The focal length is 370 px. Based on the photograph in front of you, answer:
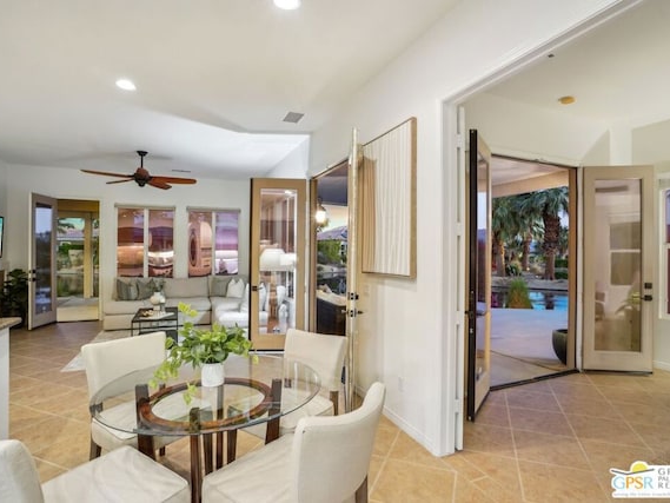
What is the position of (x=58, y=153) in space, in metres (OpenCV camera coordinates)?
(-4.33, -1.53, 5.80)

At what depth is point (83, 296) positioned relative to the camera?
1004 cm

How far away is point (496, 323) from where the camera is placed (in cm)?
717

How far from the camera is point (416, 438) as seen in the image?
8.51ft

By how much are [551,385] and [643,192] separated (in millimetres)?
2402

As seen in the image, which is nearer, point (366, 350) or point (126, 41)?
point (126, 41)

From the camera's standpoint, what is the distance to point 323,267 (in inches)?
184

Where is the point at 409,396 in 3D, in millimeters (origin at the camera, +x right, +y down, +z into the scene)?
(554, 1077, 2705)

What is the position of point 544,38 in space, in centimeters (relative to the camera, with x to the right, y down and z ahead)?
(100, -101, 172)

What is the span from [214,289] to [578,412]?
611 cm

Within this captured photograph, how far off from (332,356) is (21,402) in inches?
115

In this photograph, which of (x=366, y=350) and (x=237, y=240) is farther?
(x=237, y=240)

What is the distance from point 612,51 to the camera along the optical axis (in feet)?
8.90

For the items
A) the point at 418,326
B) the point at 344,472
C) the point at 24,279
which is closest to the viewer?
the point at 344,472

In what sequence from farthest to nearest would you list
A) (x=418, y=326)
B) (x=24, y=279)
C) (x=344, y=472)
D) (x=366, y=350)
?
(x=24, y=279) > (x=366, y=350) > (x=418, y=326) > (x=344, y=472)

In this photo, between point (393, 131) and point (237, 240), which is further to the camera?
point (237, 240)

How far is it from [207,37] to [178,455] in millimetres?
2871

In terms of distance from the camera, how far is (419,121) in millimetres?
2593

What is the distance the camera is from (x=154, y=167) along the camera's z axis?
22.5 feet

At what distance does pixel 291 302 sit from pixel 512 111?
11.0 feet

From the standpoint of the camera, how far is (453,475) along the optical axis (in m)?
2.20

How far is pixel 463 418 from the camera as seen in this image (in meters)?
2.67

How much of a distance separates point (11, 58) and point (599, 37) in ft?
14.5
